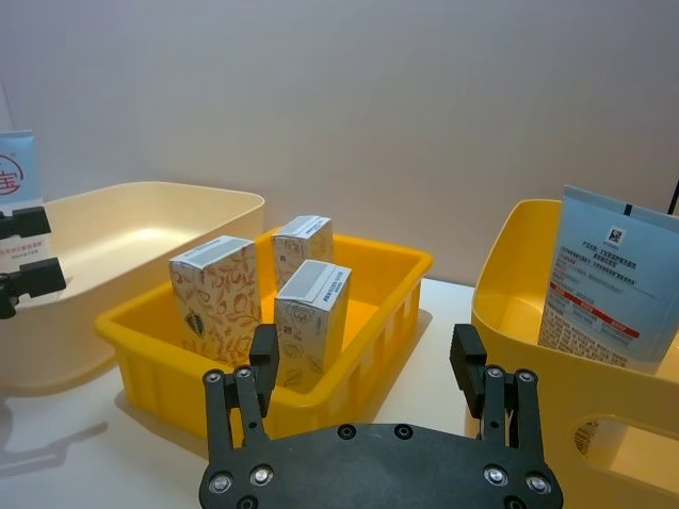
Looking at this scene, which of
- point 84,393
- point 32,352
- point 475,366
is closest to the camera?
point 475,366

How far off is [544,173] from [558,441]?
311mm

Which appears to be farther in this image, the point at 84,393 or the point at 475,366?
the point at 84,393

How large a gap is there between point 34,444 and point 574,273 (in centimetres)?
35.3

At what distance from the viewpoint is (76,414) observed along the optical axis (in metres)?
0.303

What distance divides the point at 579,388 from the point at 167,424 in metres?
0.261

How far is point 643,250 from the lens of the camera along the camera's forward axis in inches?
7.12

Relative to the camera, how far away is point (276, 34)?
49.2 centimetres

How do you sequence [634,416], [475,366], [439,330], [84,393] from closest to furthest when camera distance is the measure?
[475,366] → [634,416] → [84,393] → [439,330]

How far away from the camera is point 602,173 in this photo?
0.414 m

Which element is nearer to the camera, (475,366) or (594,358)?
(475,366)

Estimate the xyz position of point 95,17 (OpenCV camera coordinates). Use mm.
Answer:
(-343, -333, 583)

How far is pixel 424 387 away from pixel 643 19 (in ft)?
1.218

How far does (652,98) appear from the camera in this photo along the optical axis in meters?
0.379

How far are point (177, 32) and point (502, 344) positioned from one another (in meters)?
0.559

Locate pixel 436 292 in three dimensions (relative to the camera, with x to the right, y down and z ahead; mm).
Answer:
(114, 45, 493)

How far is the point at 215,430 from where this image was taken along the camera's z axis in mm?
130

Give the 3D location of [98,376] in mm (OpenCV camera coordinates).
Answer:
(-197, 100, 340)

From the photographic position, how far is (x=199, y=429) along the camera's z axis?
0.278 m

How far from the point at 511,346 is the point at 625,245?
0.069 metres

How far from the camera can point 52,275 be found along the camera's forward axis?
0.233 metres

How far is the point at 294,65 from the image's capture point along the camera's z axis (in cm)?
49.7

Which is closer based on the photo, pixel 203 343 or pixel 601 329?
pixel 601 329
